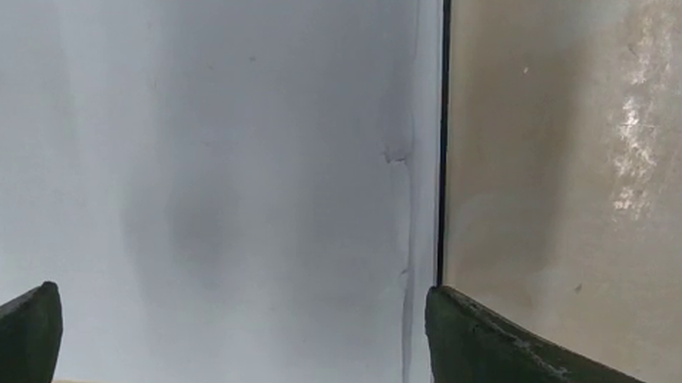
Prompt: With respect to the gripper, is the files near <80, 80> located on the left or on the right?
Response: left

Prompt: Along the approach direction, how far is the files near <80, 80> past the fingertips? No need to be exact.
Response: approx. 2 in

